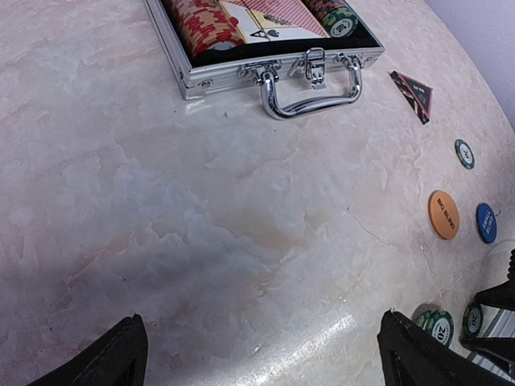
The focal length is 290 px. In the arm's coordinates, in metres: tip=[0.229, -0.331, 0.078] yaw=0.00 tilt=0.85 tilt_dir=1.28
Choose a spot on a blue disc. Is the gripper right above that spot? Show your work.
Blue disc: pixel (485, 216)
Going straight down, the gripper lands at: (224, 317)
Error right in the image ≈ 0.303 m
Error up in the image ≈ 0.073 m
Image right, in the arm's axes = (cos(yaw), sin(yaw)) = (cos(0.00), sin(0.00)) = (1.000, 0.000)
Image up, in the arm's axes = (-sin(yaw), cos(yaw)) = (0.000, 1.000)
Move = error right × image right + error up × image up = 0.303 × (1.000, 0.000) + 0.073 × (0.000, 1.000) = (0.303, 0.073) m
Target = tip + move = (0.229, -0.331) + (0.303, 0.073) = (0.532, -0.258) m
Length of the move = √(0.303² + 0.073²) = 0.312 m
Lined up (within 0.02 m)? 0.312 ≥ 0.02, so no
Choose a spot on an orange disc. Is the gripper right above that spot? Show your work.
Orange disc: pixel (444, 215)
Going straight down, the gripper lands at: (224, 317)
Error right in the image ≈ 0.211 m
Error up in the image ≈ 0.073 m
Image right, in the arm's axes = (cos(yaw), sin(yaw)) = (cos(0.00), sin(0.00)) = (1.000, 0.000)
Image up, in the arm's axes = (-sin(yaw), cos(yaw)) = (0.000, 1.000)
Move = error right × image right + error up × image up = 0.211 × (1.000, 0.000) + 0.073 × (0.000, 1.000) = (0.211, 0.073) m
Target = tip + move = (0.229, -0.331) + (0.211, 0.073) = (0.440, -0.258) m
Length of the move = √(0.211² + 0.073²) = 0.223 m
Lined up (within 0.02 m)? 0.223 ≥ 0.02, so no
